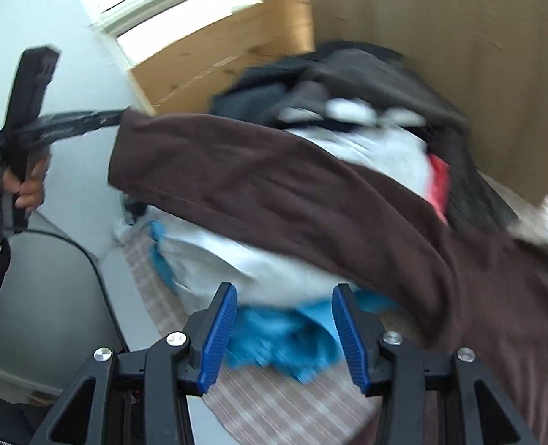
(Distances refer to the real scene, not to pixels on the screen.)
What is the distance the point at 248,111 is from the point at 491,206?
1.179 ft

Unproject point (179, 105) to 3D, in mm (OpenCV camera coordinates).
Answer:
(-170, -208, 407)

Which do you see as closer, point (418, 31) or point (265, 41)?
point (418, 31)

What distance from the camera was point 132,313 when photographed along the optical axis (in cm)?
35.5

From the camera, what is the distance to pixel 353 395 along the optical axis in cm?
21.2

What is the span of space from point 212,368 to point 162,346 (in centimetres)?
1.7

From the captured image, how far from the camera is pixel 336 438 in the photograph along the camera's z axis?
7.36 inches

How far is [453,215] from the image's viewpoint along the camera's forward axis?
278mm

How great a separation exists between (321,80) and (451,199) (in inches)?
8.82

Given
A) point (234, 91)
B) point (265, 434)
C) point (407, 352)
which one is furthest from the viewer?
point (234, 91)

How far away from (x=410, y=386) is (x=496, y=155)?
0.458 metres

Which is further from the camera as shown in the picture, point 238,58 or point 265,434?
point 238,58

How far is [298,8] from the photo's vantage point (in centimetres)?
45.5

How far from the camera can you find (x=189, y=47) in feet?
1.227

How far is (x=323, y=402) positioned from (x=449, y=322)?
0.508 feet

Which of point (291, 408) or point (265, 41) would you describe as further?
point (265, 41)

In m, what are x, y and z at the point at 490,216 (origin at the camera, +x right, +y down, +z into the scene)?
(0.301, -0.008, 0.268)

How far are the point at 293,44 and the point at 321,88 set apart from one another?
0.362 m

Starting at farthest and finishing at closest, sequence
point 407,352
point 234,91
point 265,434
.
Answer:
point 234,91, point 265,434, point 407,352

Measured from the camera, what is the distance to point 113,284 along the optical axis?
0.402 metres

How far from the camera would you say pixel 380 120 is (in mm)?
246

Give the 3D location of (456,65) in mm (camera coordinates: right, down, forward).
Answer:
(280, -244, 269)

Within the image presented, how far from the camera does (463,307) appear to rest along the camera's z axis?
8.50 inches
